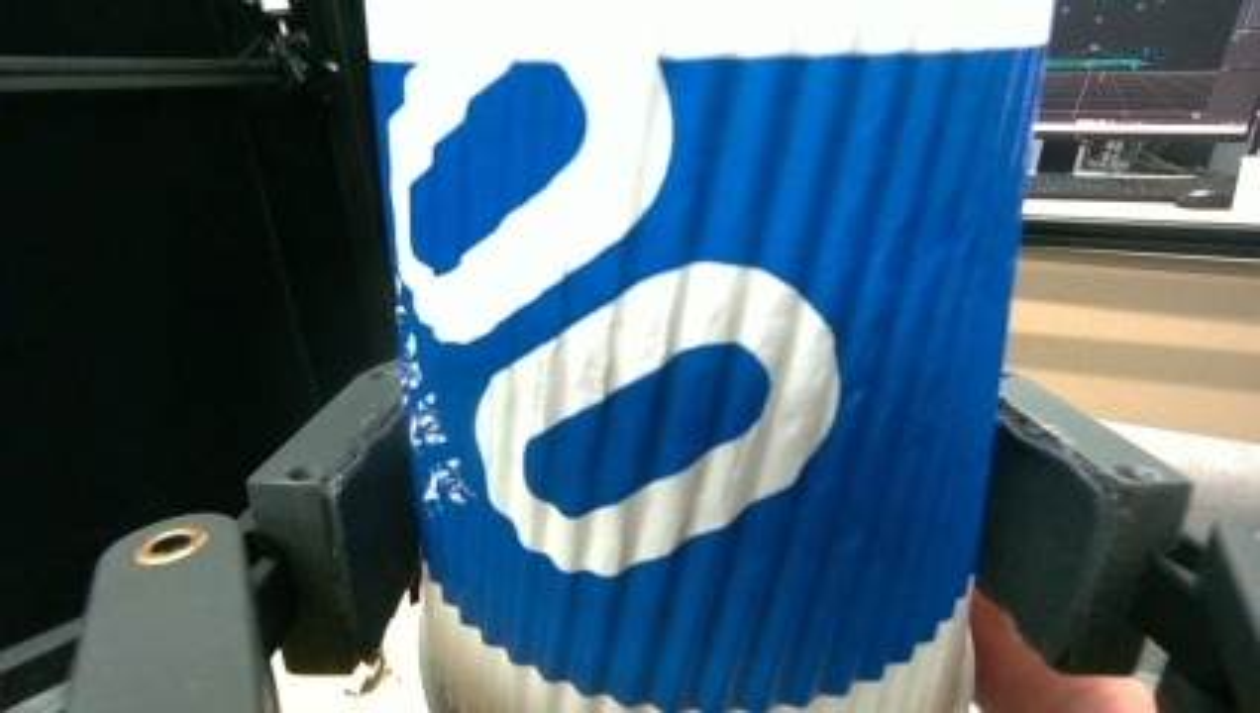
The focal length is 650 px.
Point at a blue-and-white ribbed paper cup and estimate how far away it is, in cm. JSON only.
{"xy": [702, 179], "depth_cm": 4.8}
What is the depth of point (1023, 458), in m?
0.074
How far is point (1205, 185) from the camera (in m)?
1.258
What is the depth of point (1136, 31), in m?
1.336
